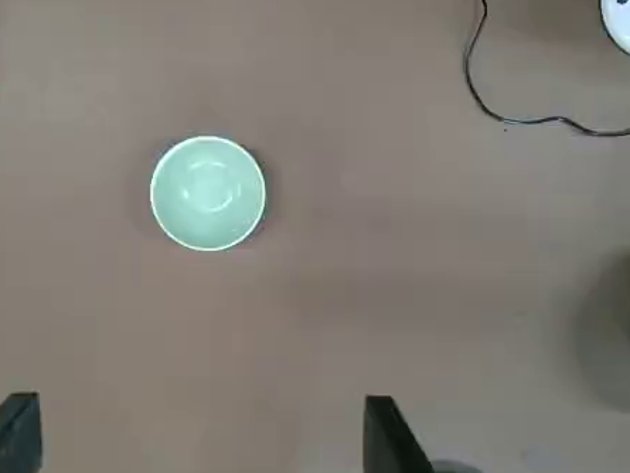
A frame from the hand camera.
<question>For a two-finger grasp, how wide is the small pale green bowl at (208, 189)?
A) 9.7 inches B) 2.5 inches C) 4.9 inches</question>
<answer>C</answer>
